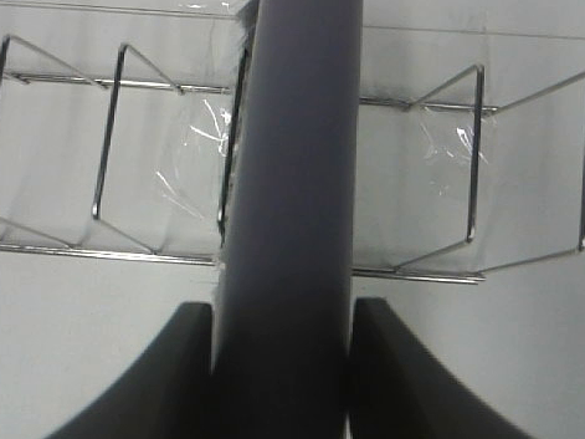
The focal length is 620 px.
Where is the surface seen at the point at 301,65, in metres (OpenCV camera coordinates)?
(0.002, -0.032, 0.126)

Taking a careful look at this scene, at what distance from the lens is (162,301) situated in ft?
0.941

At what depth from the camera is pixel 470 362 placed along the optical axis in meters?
0.288

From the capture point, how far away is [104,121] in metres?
0.291

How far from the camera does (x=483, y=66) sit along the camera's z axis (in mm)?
297

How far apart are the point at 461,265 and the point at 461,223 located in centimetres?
2.0

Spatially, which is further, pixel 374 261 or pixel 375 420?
pixel 374 261

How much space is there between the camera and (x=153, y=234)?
0.289 metres

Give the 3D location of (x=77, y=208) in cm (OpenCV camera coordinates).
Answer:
(-10.0, -0.5, 28.8)

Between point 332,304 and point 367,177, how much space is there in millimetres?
186

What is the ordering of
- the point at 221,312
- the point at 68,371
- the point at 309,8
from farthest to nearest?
1. the point at 68,371
2. the point at 309,8
3. the point at 221,312

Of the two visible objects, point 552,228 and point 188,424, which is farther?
point 552,228

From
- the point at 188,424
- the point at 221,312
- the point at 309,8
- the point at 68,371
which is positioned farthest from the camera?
the point at 68,371

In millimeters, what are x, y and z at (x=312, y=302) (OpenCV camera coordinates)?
(3, 14, 109)

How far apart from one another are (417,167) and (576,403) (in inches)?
4.95

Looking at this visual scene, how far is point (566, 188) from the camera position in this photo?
29.4 centimetres

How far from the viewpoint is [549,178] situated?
294mm

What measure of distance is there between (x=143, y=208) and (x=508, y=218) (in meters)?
0.170

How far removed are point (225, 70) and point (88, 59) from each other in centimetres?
6.5

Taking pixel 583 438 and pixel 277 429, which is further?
pixel 583 438

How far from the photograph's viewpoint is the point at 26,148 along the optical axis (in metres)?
0.289

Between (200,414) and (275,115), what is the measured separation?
0.057 meters

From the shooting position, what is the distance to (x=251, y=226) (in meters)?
0.115
